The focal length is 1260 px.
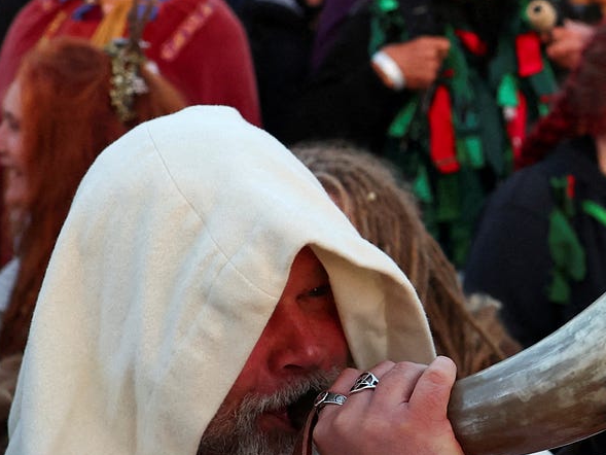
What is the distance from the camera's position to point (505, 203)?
3.23m

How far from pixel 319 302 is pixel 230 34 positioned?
278cm

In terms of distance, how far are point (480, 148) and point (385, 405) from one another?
117 inches

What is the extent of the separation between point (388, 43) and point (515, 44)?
0.48 meters

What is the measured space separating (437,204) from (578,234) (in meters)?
1.18

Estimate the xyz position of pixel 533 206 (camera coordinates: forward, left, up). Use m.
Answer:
(3.19, -0.59, 0.05)

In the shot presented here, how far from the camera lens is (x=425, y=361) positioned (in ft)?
5.50

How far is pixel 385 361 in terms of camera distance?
1.66m

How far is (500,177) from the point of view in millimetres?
4316

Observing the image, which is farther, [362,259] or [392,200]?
[392,200]

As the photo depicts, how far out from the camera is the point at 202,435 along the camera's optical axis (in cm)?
157

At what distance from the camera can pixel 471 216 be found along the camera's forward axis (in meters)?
4.31

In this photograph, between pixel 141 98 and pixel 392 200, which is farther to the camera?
pixel 141 98

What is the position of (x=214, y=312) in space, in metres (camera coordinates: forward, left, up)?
(1.50, 0.10, -0.10)

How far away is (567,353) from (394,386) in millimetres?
234

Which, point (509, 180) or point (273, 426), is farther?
point (509, 180)

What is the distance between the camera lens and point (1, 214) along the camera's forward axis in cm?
374

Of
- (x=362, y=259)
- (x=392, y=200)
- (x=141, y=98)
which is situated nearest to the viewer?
(x=362, y=259)

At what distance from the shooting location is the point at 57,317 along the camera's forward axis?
5.30 feet

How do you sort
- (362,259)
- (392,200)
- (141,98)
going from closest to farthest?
(362,259) < (392,200) < (141,98)

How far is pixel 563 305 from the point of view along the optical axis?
3146mm

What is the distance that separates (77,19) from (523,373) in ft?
11.0

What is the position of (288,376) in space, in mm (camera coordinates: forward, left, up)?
(1628, 18, -191)
